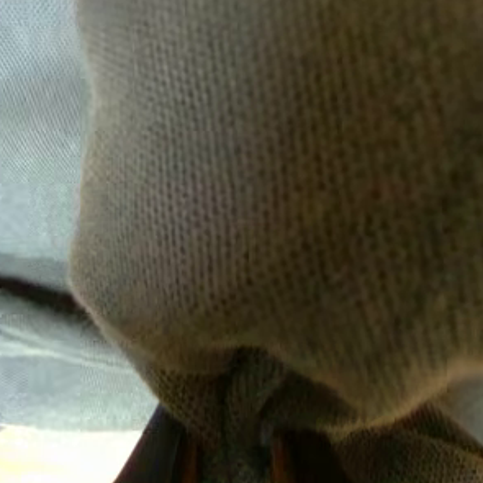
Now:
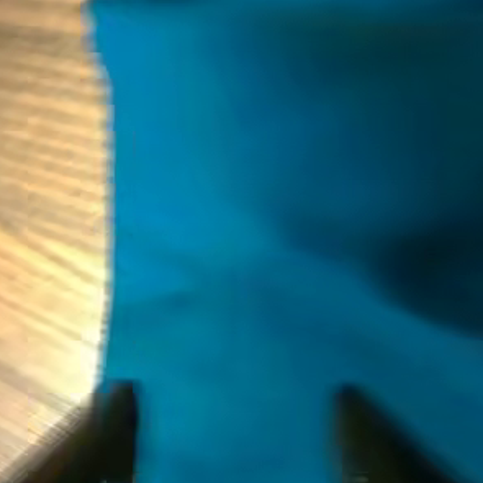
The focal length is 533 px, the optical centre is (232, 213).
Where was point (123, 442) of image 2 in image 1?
on the gripper
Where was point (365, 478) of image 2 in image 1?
on the gripper
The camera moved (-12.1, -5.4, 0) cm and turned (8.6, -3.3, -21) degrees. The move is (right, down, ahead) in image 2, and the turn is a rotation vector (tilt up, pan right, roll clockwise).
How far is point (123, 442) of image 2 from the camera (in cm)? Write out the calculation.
Same point in image 1: it moves with the camera, so can't triangulate
Depth ~ 8.0 cm
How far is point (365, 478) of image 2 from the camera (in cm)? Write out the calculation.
Same point in image 1: it moves with the camera, so can't triangulate
Depth ~ 6.8 cm
